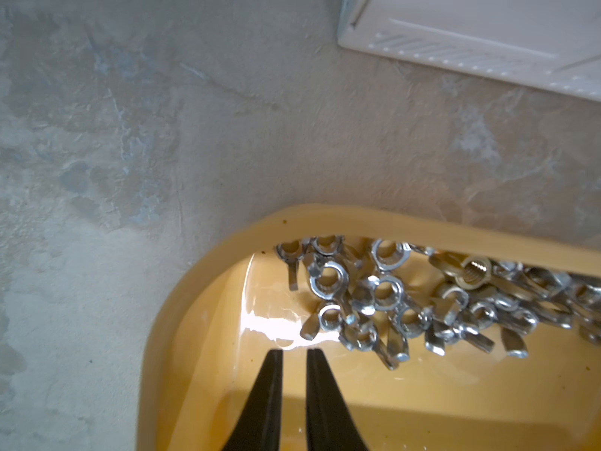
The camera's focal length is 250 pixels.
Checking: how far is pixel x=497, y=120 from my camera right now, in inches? about 4.6 in
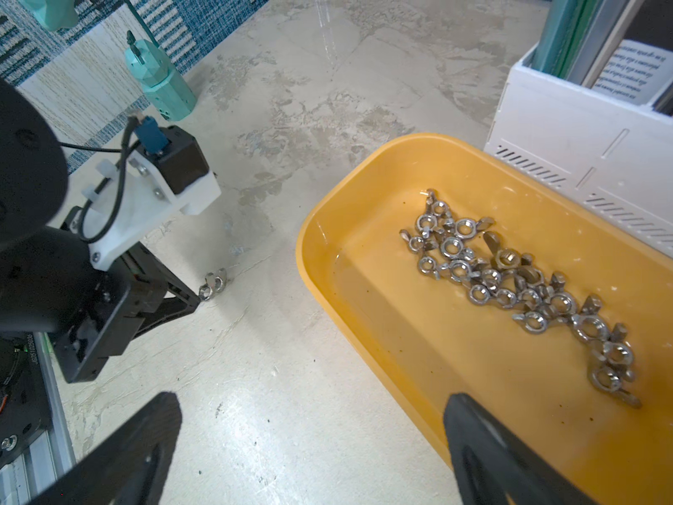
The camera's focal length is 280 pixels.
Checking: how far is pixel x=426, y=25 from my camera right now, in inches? about 16.0 in
